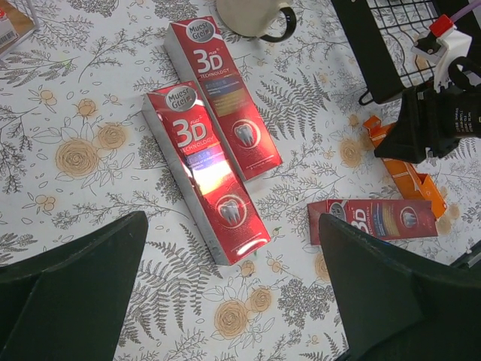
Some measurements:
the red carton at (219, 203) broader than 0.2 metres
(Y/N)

N.

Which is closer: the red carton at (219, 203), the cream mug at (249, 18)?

red carton

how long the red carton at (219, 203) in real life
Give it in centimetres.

19.1

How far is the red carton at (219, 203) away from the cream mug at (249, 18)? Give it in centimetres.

24.1

